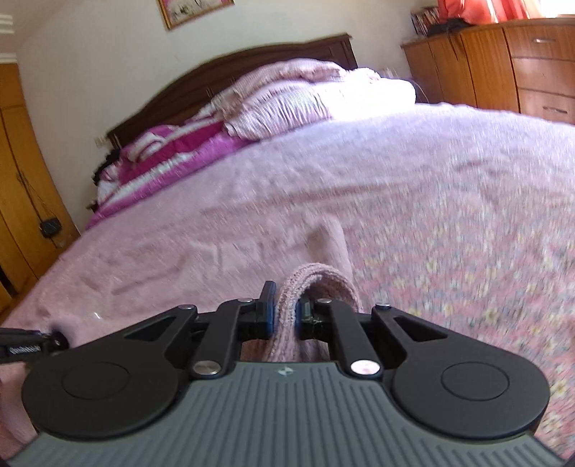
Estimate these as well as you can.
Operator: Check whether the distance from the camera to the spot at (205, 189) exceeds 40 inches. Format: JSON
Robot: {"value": false}
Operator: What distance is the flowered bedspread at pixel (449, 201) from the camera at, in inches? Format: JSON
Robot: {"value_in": 10.1}
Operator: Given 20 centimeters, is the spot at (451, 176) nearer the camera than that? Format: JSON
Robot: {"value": false}
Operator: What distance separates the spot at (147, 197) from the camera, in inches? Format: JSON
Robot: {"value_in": 46.1}
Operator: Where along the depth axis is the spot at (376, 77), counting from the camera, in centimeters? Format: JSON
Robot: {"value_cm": 115.6}
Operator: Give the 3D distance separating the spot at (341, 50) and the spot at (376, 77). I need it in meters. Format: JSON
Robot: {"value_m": 0.953}
